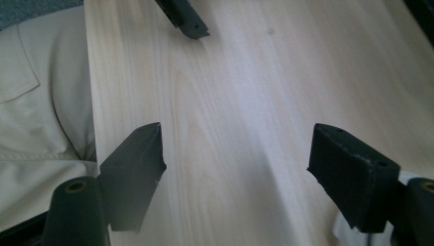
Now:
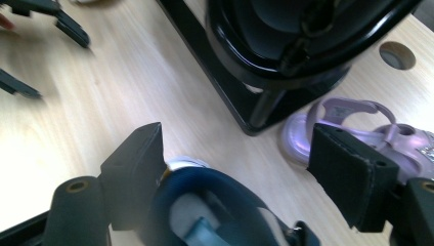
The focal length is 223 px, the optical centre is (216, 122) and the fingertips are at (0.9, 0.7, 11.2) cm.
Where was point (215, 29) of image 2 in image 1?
out of view
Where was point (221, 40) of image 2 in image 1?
out of view
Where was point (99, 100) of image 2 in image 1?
[273, 57]
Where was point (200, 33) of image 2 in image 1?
out of view
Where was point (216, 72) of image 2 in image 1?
out of view
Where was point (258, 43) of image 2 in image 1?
out of view
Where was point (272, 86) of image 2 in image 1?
out of view
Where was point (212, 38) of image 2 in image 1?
out of view
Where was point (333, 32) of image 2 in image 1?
out of view
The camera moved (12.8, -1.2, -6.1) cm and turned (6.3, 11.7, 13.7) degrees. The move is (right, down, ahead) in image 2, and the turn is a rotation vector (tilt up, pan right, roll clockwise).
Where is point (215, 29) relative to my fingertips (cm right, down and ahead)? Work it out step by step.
Same point in image 1: out of view, so can't triangulate
Estimated depth ≈ 16.2 cm
Right of the camera = (x - centre x) · depth / focal length = (215 - 216) · 16.2 / 223 = -0.1 cm
Down from the camera = (y - centre y) · depth / focal length = (29 - 122) · 16.2 / 223 = -6.8 cm
From the fingertips = (right, down, depth) - fingertips = (-0.1, -6.8, 16.2) - (0.9, 0.7, 11.2) = (-1.0, -7.5, 5.0) cm
Between the fingers? no
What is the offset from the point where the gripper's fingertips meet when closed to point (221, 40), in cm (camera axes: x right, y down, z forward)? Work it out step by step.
Same point in image 1: out of view, so can't triangulate
Estimated depth ≈ 15.9 cm
Right of the camera = (x - centre x) · depth / focal length = (221 - 216) · 15.9 / 223 = 0.4 cm
Down from the camera = (y - centre y) · depth / focal length = (40 - 122) · 15.9 / 223 = -5.8 cm
From the fingertips = (right, down, depth) - fingertips = (0.4, -5.8, 15.9) - (0.9, 0.7, 11.2) = (-0.5, -6.5, 4.7) cm
Between the fingers? no
